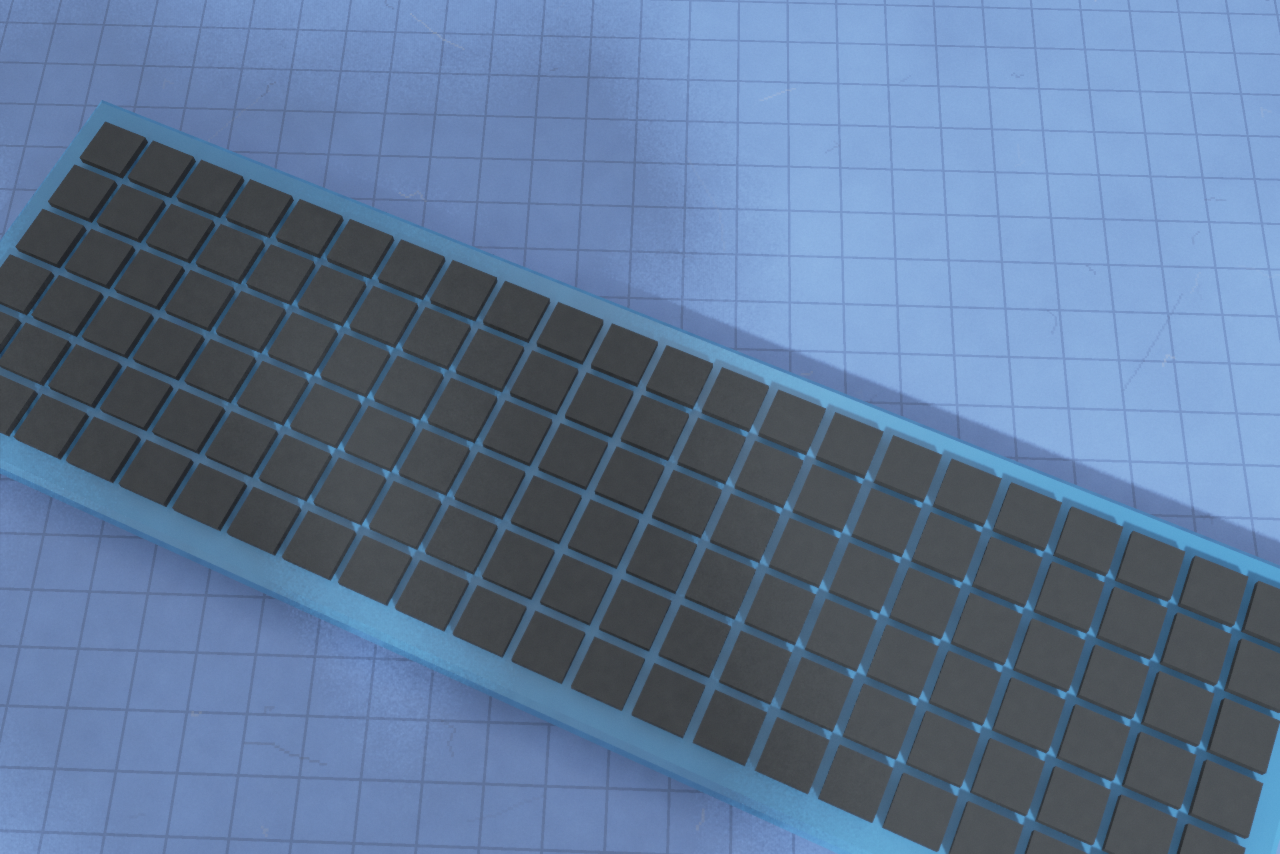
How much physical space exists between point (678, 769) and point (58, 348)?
23.5 cm

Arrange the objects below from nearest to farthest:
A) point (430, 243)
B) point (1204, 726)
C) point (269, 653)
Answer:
point (1204, 726)
point (269, 653)
point (430, 243)

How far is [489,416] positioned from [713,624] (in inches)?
3.79

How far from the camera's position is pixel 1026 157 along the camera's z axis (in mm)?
499

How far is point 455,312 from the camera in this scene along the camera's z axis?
459 mm

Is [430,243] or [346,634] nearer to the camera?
[346,634]

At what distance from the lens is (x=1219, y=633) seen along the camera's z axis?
41.3 centimetres

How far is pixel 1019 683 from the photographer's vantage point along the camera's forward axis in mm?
408

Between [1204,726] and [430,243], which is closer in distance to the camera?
[1204,726]

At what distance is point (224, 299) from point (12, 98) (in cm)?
13.0

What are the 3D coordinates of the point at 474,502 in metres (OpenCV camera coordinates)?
(-0.050, 0.023, 0.431)

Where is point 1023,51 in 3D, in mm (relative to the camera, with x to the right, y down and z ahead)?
(139, -136, 517)

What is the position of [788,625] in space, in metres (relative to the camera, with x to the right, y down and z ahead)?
(0.043, 0.058, 0.415)

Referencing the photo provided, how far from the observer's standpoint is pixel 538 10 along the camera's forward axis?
526 mm

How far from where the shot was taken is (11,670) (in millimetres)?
428

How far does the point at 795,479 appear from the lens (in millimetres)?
434

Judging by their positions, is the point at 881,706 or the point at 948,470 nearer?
the point at 881,706

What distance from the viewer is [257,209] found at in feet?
1.549

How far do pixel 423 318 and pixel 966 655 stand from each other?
0.645 feet

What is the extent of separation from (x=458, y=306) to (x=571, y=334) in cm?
3.8

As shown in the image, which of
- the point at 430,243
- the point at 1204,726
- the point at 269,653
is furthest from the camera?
the point at 430,243

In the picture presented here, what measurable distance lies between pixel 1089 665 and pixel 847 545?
77 mm

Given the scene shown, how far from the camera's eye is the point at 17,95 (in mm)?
512
